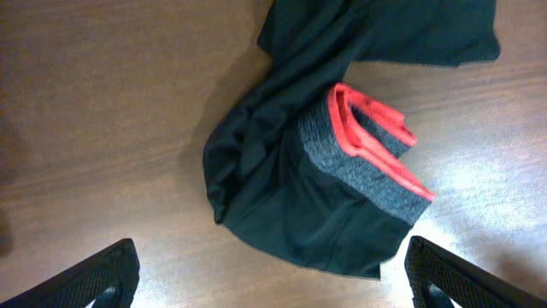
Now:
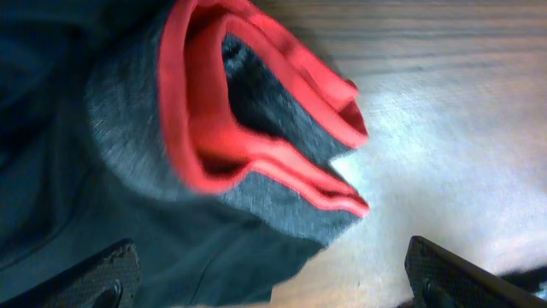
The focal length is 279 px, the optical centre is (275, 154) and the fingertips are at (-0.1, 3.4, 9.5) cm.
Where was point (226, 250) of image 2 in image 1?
[349, 227]
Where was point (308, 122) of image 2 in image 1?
[383, 131]
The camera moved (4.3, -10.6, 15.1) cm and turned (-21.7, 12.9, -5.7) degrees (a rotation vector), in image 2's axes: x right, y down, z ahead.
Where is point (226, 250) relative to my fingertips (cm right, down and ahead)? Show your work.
In image 1: (349, 227)
Lens distortion: small
With the camera's turn undone = (349, 227) rotated by (21.7, -12.9, 5.7) degrees = (281, 122)
Shift in y = 122 - 250 = -128 px
Pixels from centre = 122 - 154 = -32 px
Depth = (focal length · move down - pixels from centre · move ahead) / shift = (279 · (-10.6) - (-32) · 15.1) / (-128) = (-2957.4 - (-483.2)) / (-128) = -2474.2 / (-128) = 19.3 cm
Right of the camera = (x - centre x) · depth / focal length = (226 - 275) · 19.3 / 279 = -3.4 cm
Down from the camera = (y - centre y) · depth / focal length = (250 - 154) · 19.3 / 279 = 6.6 cm
Offset = (right, down, depth) - fingertips = (-3.4, 6.6, 19.3) - (-0.1, 3.4, 9.5) = (-3.3, 3.2, 9.8) cm
Between the fingers? no
